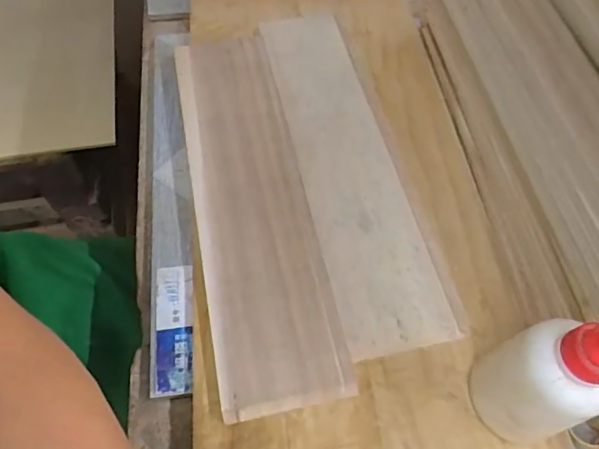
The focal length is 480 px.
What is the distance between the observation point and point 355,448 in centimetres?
32.5

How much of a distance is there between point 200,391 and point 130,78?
1.28 metres

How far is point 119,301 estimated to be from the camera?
0.45 m

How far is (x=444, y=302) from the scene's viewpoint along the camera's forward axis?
0.37m

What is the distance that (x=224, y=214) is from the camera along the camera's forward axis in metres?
0.40

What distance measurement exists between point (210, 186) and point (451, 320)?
0.740 feet

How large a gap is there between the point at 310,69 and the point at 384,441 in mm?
357

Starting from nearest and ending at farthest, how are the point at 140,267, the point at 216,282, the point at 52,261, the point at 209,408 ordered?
the point at 209,408 → the point at 216,282 → the point at 140,267 → the point at 52,261

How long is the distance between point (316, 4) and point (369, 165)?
0.29 metres

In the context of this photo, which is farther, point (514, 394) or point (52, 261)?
point (52, 261)

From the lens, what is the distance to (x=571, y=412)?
26.2 cm

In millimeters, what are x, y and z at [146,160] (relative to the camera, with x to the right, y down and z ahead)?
(-147, -62, 465)

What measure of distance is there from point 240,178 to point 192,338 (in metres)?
0.14

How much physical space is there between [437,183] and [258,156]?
0.544 feet

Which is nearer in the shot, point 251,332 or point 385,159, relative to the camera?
point 251,332

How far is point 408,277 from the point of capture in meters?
0.38

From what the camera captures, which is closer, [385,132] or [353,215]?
[353,215]

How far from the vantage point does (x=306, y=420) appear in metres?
0.33

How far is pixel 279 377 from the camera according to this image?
334mm

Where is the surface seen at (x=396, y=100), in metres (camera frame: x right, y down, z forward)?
(0.099, -0.127, 0.491)

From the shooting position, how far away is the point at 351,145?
17.27 inches

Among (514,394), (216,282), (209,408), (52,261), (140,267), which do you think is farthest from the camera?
(52,261)

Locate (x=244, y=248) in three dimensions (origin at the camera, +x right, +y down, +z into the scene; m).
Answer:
(-0.044, 0.019, 0.387)
